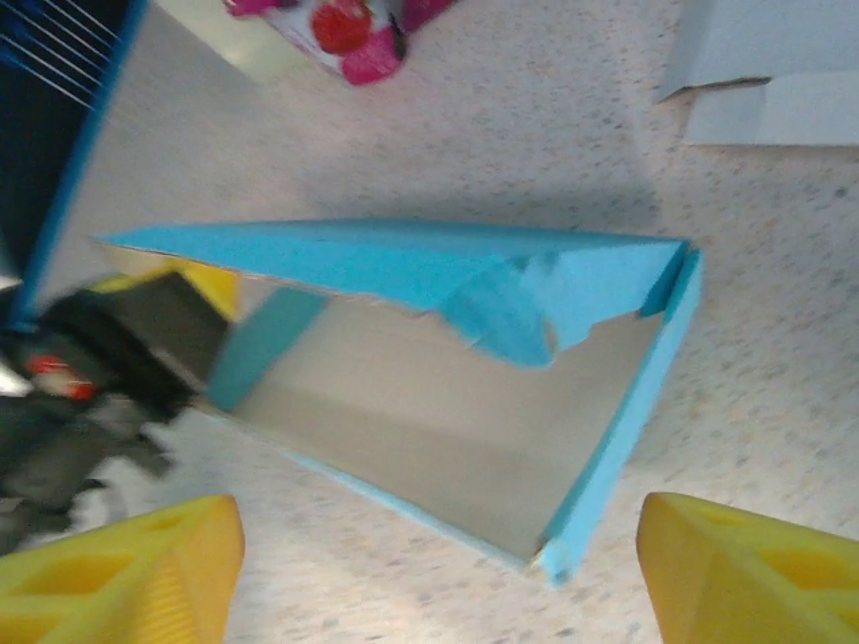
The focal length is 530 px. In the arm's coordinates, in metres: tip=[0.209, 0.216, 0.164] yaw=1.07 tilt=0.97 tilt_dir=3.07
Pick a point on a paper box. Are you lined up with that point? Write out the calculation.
Paper box: at (373, 318)
Where the gripper would land if lowered vertically: (631, 532)
Error right in the image ≈ -0.122 m
Error up in the image ≈ 0.116 m
Image right, in the arm's axes = (cos(yaw), sin(yaw)) = (cos(1.07), sin(1.07)) = (0.480, 0.877)
Image up, in the arm's axes = (-sin(yaw), cos(yaw)) = (-0.877, 0.480)
Move = error right × image right + error up × image up = -0.122 × (0.480, 0.877) + 0.116 × (-0.877, 0.480) = (-0.160, -0.051) m
New position = tip + move = (0.209, 0.216) + (-0.160, -0.051) = (0.049, 0.165) m
Length of the move = √((-0.160)² + (-0.051)²) = 0.168 m
Lined up (within 0.02 m)? 0.168 ≥ 0.02, so no
